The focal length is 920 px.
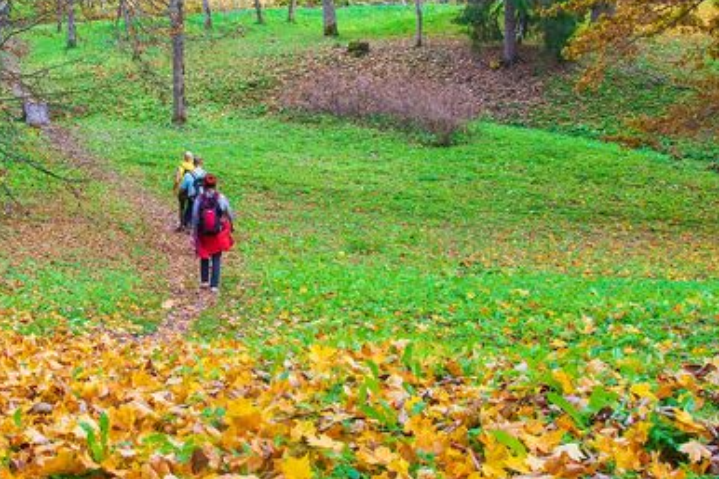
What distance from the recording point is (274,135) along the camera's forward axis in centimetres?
2598

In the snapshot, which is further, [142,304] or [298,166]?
[298,166]

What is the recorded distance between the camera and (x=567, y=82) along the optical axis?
27.5 meters

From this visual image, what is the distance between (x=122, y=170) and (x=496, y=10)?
13.4m

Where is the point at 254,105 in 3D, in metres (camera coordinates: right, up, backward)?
(-3.45, 4.36, -29.55)

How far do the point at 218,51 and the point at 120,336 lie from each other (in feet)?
92.3

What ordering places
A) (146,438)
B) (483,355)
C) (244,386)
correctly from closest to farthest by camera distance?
(146,438) → (244,386) → (483,355)

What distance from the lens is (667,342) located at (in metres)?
6.50

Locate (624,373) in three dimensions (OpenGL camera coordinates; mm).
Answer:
(1312, -669, -5034)

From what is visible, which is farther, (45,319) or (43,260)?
(43,260)

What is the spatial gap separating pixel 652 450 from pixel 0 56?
14.2 m

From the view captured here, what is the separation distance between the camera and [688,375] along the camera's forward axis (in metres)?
4.86

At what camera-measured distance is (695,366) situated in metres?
5.27

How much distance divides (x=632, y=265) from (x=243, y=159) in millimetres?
11389

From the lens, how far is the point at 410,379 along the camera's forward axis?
5157 millimetres

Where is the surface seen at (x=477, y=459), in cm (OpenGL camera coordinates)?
(44, -86, -384)

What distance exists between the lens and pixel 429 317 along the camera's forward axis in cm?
894

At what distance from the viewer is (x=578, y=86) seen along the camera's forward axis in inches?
632

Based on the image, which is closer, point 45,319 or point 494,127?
point 45,319

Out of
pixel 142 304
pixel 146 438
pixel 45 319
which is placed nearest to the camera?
pixel 146 438

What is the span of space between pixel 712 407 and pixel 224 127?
2357 centimetres

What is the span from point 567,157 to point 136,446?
1902cm

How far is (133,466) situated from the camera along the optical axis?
355cm
